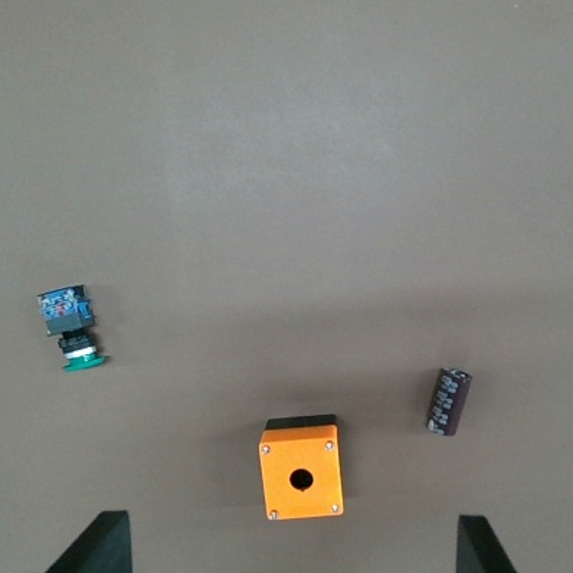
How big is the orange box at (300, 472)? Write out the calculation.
Real span: about 9.4 cm
Edge pixels: (296, 418), (304, 517)
Apparent span = sqrt((304 - 296)^2 + (517 - 418)^2) = 99 px
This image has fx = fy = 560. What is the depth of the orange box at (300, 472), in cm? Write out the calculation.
Distance = focal length * real span / apparent span = 560 * 9.4 / 99 = 53.2 cm
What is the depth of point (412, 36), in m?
0.497
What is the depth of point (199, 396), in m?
0.564
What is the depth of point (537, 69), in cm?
50.4
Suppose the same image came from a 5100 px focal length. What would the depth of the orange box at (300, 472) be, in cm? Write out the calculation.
Distance = focal length * real span / apparent span = 5100 * 9.4 / 99 = 484.2 cm
